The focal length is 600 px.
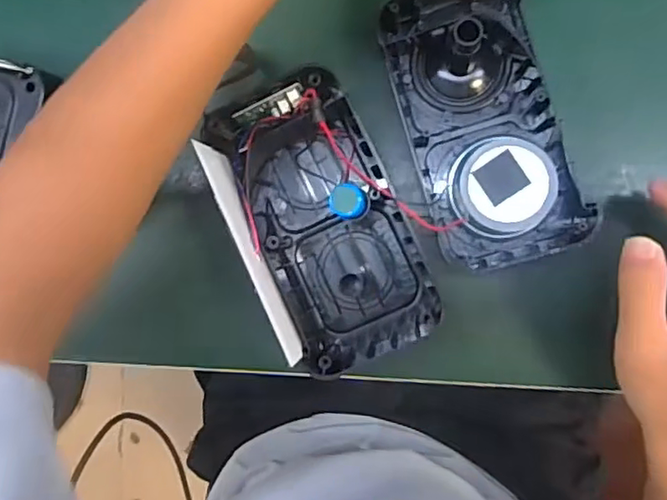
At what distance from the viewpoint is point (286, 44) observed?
0.41 m

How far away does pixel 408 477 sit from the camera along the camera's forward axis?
1.477 ft

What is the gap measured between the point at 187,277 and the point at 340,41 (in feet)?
0.68

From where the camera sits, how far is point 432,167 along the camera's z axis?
1.317 ft

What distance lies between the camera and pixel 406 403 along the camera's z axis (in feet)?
1.91

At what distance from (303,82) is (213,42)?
0.10m

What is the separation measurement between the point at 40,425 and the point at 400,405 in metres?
0.39

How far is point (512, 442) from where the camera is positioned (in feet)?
1.87

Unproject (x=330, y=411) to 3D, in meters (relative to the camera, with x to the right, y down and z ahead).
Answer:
(-0.003, 0.158, 0.597)

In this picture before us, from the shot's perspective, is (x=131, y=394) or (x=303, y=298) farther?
(x=131, y=394)

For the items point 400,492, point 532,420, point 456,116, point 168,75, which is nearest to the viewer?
point 168,75

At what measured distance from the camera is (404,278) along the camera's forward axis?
0.40 m

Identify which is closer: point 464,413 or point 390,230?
point 390,230

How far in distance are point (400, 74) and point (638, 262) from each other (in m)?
0.18

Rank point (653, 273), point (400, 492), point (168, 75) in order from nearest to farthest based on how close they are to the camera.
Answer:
1. point (168, 75)
2. point (653, 273)
3. point (400, 492)

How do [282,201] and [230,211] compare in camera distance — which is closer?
[230,211]

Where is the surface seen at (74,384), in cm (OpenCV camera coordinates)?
(-52.4, 27.2, 121.6)

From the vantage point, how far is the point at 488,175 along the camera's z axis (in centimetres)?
35.2

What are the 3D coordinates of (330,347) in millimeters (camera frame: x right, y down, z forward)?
(-2, 65, 405)

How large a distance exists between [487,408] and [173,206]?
34.4 cm

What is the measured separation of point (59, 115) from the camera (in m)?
0.27

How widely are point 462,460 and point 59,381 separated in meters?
0.91

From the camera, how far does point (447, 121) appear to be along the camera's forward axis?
1.308ft
